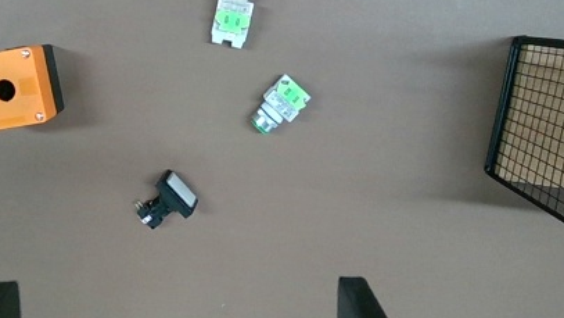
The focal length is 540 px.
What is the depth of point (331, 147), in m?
0.604
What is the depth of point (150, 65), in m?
0.594
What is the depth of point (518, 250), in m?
0.618
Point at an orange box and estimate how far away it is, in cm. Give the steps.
Location: (13, 82)
Endpoints: (7, 50), (21, 125)
Apparent span = sqrt((21 - 7)^2 + (125 - 50)^2) = 76 px
True span ≈ 7.6 cm
Depth = focal length * true span / apparent span = 540 * 7.6 / 76 = 54.0 cm
